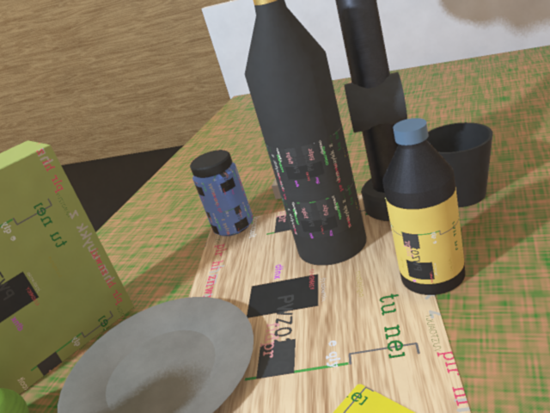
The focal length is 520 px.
Question: Depth reading at the box at (19, 267)?
Answer: 0.548m.

Question: what depth is the jar at (222, 193) at
Answer: 0.702m.

Question: Could you estimate how far the cup at (466, 161) is from the camera?
Answer: 0.604m.

Question: Would you say the spot at (221, 292) sits under 1m away from the camera? Write 1 for yes and 0 for no.
Answer: 1

Question: Is the plate at (163, 360) further back in the scene than the spot at (226, 409)? Write 1 for yes and 0 for no.
Answer: 1

Question: Given the spot at (245, 27) and the spot at (185, 247), return the one closer to the camera.
Answer: The spot at (185, 247).

Question: Which is nearer in depth, the spot at (244, 46) or the spot at (326, 152)?
Answer: The spot at (326, 152).

